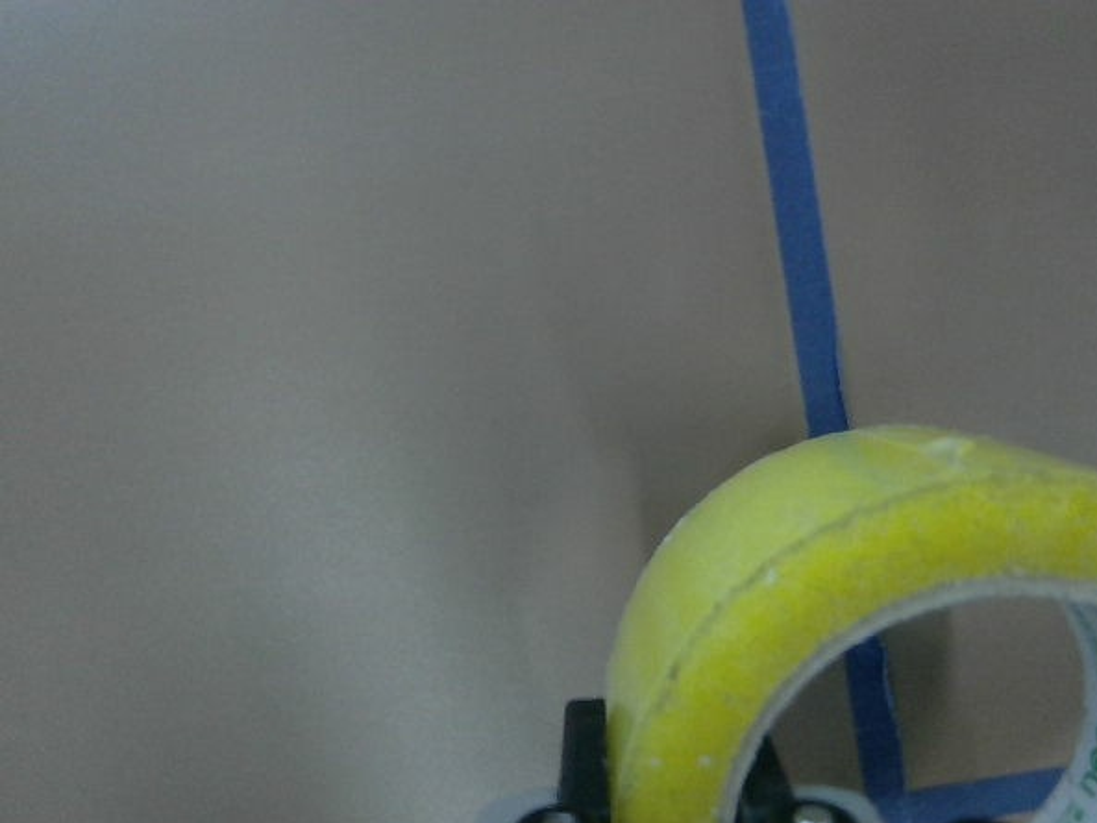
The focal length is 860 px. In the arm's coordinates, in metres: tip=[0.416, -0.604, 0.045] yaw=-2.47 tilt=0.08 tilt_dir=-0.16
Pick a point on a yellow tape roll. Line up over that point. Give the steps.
Yellow tape roll: pixel (857, 531)
Where the gripper would land: (661, 759)
Error right in the picture ≈ 0.030 m
Error up in the picture ≈ 0.046 m
Picture right, in the arm's axes = (cos(yaw), sin(yaw)) = (cos(-2.47), sin(-2.47)) = (-0.783, -0.622)
Picture up, in the arm's axes = (-sin(yaw), cos(yaw)) = (0.622, -0.783)
Move = error right × picture right + error up × picture up = 0.030 × (-0.783, -0.622) + 0.046 × (0.622, -0.783) = (0.005, -0.055) m
Goal = tip + move = (0.416, -0.604) + (0.005, -0.055) = (0.421, -0.659) m
Length of the move = √(0.005² + (-0.055)²) = 0.055 m
Lined up to begin with (within 0.02 m)? 0.055 ≥ 0.02, so no
